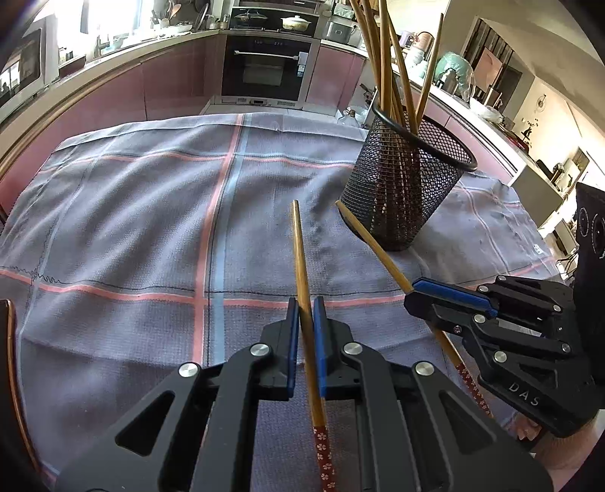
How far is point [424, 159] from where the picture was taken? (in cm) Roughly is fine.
The range from the camera to point [424, 159] is 12 centimetres.

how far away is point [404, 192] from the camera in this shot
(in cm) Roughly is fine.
Point [404, 192] lies at roughly 15 centimetres from the camera.

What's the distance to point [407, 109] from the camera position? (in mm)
The depth of point [407, 109] is 158 millimetres.

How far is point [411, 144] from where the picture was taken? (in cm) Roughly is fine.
Measured from the camera, point [411, 144] is 12 centimetres away.

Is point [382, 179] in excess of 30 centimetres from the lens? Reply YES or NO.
NO.

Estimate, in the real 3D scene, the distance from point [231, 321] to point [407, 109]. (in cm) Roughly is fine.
Straight-line distance, point [231, 321] to point [407, 109]: 21 centimetres.

